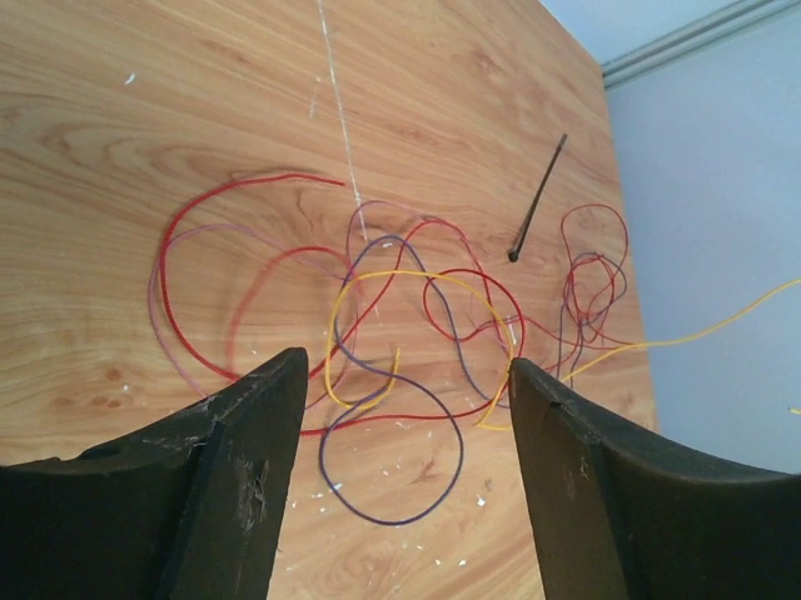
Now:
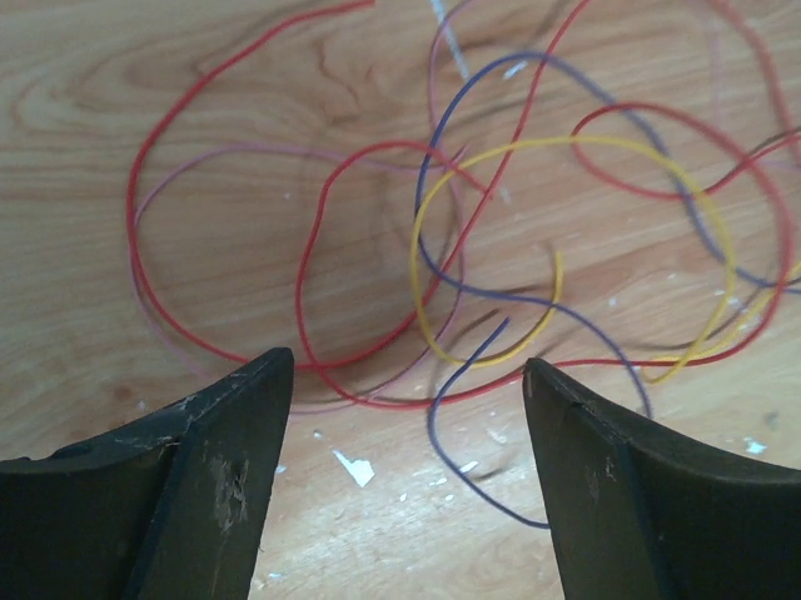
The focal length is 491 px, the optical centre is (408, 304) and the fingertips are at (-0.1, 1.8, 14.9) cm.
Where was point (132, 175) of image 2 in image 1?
[174, 220]
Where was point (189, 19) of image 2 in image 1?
[235, 148]
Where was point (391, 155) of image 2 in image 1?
[326, 264]
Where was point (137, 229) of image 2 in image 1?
[166, 255]
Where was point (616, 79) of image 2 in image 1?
[431, 267]
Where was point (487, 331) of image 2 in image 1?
[366, 389]
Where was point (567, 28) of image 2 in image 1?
[413, 233]
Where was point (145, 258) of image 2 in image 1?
[167, 276]
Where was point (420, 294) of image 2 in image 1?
[329, 353]
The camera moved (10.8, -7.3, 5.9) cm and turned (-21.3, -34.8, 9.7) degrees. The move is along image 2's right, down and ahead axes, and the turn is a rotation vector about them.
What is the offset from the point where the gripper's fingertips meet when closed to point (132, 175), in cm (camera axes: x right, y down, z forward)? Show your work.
Same point in image 1: (174, 220)
Lens distortion: small
With the camera's turn undone = (174, 220) rotated by (21.3, 34.8, -9.7) degrees = (455, 43)
Disparity in x = 455 - 132 = 323 px
Pixels from centre = 455 - 408 = 47 px
Depth = (focal length × move right - pixels from centre × move ahead) / disparity = (491 × 10.8 - 47 × 5.9) / 323 = (5302.8 - 277.3) / 323 = 5025.5 / 323 = 15.6 cm
Right of the camera = (x - centre x) × depth / focal length = (132 - 408) × 15.6 / 491 = -8.8 cm
Down from the camera = (y - centre y) × depth / focal length = (175 - 304) × 15.6 / 491 = -4.1 cm
Offset = (right, down, depth) - fingertips = (-8.8, -4.1, 15.6) - (-0.1, 1.8, 14.9) = (-8.7, -5.9, 0.7) cm
Would closing now pinch that exact spot? no
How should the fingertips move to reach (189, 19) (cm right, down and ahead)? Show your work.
Same point in image 1: (235, 148)
Lens distortion: small
With the camera's turn undone = (235, 148) rotated by (21.3, 34.8, -9.7) degrees = (496, -70)
Disparity in x = 496 - 189 = 307 px
Pixels from centre = 496 - 408 = 88 px
Depth = (focal length × move right - pixels from centre × move ahead) / disparity = (491 × 10.8 - 88 × 5.9) / 307 = (5302.8 - 519.2) / 307 = 4783.6 / 307 = 15.6 cm
Right of the camera ≈ -7.1 cm
Down from the camera ≈ -9.2 cm
Offset = (right, down, depth) - fingertips = (-7.1, -9.2, 15.6) - (-0.1, 1.8, 14.9) = (-7.0, -11.0, 0.7) cm
Would closing now pinch that exact spot? no
